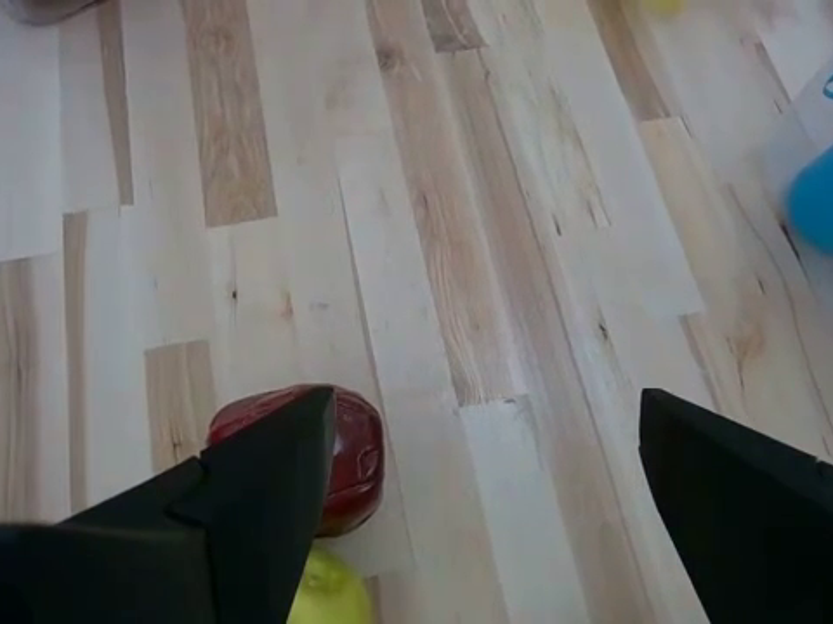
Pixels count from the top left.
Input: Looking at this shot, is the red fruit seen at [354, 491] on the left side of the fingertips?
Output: Yes.
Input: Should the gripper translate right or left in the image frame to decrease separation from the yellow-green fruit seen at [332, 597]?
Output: left
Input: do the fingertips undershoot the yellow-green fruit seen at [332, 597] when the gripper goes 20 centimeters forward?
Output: No.
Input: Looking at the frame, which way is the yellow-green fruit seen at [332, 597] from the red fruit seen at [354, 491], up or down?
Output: down
